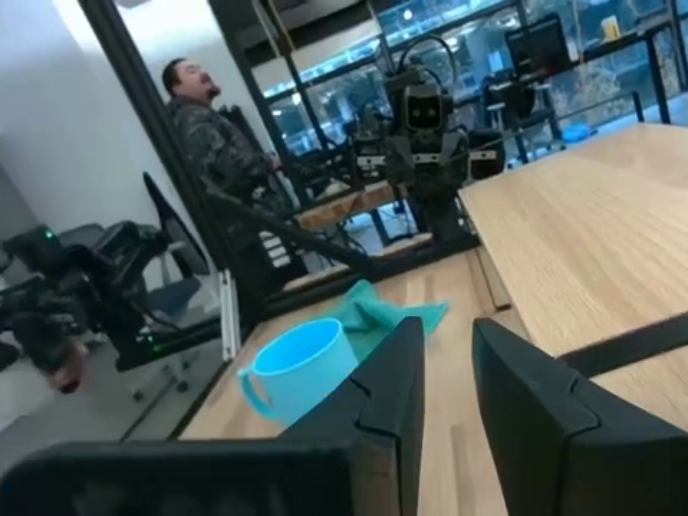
**Question:** Left or right of the claw is the blue mug?
**Answer:** left

**Question:** gripper pushed 10 cm where it points... still short of the blue mug? Yes or no?
**Answer:** yes

**Question:** In the gripper's frame, what's the up/down move from the current aim to the blue mug? Give it in centimeters.
**Answer:** 16.2 cm down

